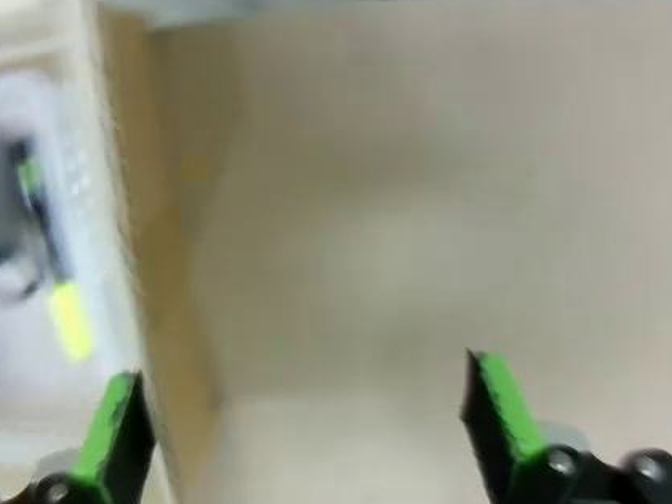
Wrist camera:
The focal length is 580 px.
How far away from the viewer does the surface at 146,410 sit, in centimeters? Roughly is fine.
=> approx. 14 centimeters
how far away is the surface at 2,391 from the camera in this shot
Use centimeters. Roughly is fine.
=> approx. 37 centimeters
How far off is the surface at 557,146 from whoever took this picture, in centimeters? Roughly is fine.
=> approx. 30 centimeters
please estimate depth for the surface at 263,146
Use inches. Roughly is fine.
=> approx. 12 inches
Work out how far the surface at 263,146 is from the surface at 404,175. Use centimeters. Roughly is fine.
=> approx. 8 centimeters
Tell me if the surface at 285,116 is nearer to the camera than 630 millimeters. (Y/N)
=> Y
